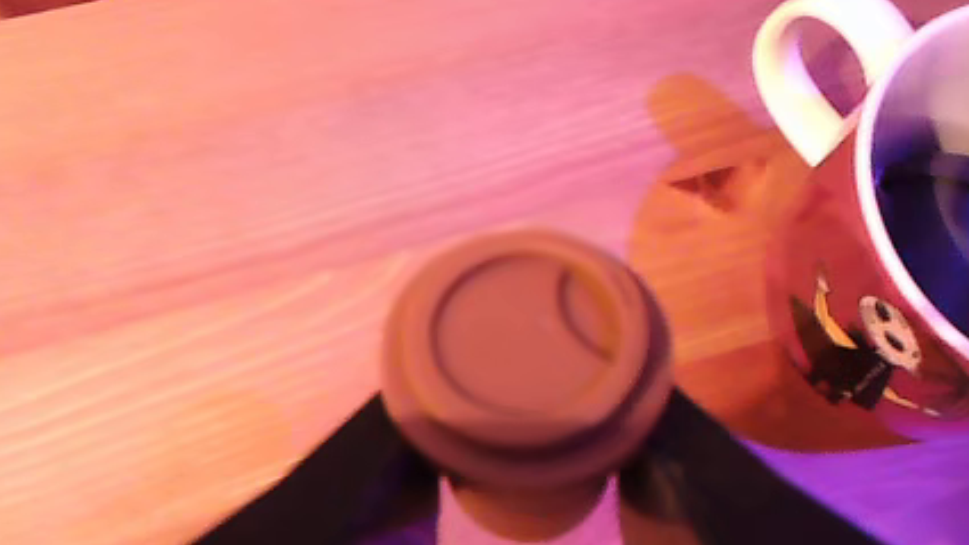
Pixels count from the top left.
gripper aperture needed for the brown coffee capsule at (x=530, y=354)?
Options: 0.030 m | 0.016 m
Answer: 0.030 m
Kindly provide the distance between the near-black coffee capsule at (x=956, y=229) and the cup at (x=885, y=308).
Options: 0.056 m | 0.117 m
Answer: 0.056 m
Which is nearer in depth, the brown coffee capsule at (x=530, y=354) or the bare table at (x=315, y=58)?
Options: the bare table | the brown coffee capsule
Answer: the brown coffee capsule
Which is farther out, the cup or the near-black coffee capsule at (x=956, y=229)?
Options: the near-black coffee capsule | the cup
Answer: the near-black coffee capsule
